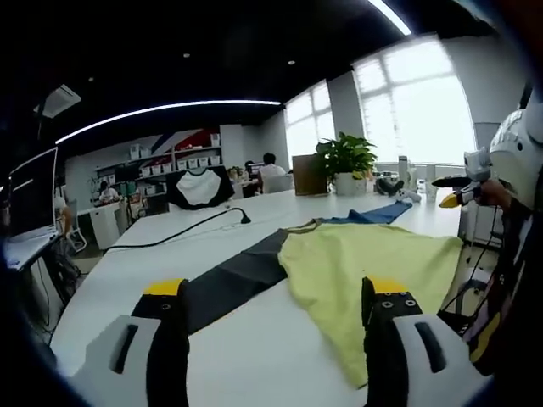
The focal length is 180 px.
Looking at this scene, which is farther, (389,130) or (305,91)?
(305,91)

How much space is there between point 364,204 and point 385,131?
2114 millimetres

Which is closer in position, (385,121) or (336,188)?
(336,188)

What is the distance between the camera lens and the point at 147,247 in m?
0.436

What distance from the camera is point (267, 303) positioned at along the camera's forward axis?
0.222 meters

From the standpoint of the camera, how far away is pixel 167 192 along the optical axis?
3.336ft

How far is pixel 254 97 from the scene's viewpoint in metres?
3.697

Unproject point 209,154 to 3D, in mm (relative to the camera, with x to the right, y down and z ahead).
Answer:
(-1990, -1363, 4857)

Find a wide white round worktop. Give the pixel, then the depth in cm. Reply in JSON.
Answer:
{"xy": [153, 263], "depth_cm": 33.6}

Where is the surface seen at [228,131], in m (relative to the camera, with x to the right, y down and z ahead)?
(-1.532, -2.189, 5.123)

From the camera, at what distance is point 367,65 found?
77.17 inches

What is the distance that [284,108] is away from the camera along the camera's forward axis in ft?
14.196

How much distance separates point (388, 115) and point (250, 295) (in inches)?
108.87

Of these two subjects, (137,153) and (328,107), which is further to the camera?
(137,153)

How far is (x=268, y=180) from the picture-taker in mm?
2733

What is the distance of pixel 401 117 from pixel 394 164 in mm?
702

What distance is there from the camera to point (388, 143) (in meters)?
2.130

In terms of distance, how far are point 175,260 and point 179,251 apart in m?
0.058

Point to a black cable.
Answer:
(181, 232)
